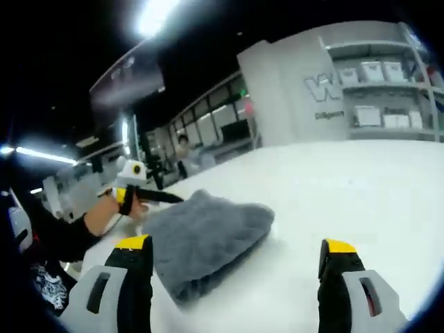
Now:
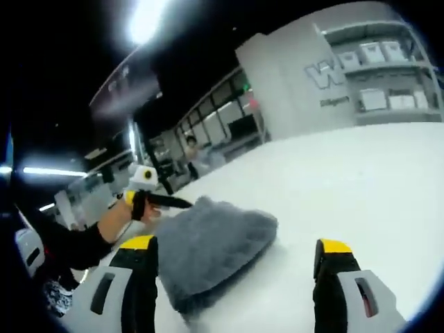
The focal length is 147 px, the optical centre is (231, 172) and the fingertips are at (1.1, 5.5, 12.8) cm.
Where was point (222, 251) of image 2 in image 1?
[219, 240]
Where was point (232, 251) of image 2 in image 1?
[230, 239]
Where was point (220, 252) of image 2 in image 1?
[217, 241]
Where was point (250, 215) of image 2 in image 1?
[250, 207]
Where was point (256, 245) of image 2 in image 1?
[255, 234]
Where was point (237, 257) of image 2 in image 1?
[237, 244]
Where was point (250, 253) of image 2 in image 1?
[250, 241]
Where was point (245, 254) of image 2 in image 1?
[244, 242]
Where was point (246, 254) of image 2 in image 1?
[246, 242]
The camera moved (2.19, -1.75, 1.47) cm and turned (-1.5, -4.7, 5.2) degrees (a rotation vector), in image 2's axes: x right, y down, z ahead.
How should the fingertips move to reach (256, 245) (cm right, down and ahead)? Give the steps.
Same point in image 1: (255, 234)
Lens distortion: small
Without the rotation = (255, 234) rotated by (1.5, 4.7, -5.2) degrees = (273, 228)
Disparity in x = 273 - 256 = 17 px
Pixels from centre = 273 - 231 = 42 px
Depth = (focal length × move right - pixels from centre × move ahead) / disparity = (147 × 2.19 - 42 × 1.47) / 17 = (321.93 - 61.74) / 17 = 260.19 / 17 = 15.3 cm
Right of the camera ≈ 2.9 cm
Down from the camera ≈ 8.5 cm
Offset = (right, down, depth) - fingertips = (2.9, 8.5, 15.3) - (1.1, 5.5, 12.8) = (1.8, 3.0, 2.5) cm
If I closed now, would that point be between the fingertips? no
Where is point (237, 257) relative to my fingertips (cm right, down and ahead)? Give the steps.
Same point in image 1: (237, 244)
Lens distortion: too large to triangulate
Depth ≈ 14.4 cm
Right of the camera ≈ 0.7 cm
Down from the camera ≈ 9.4 cm
Offset = (right, down, depth) - fingertips = (0.7, 9.4, 14.4) - (1.1, 5.5, 12.8) = (-0.4, 3.9, 1.6) cm
If I closed now, would that point be between the fingertips? no
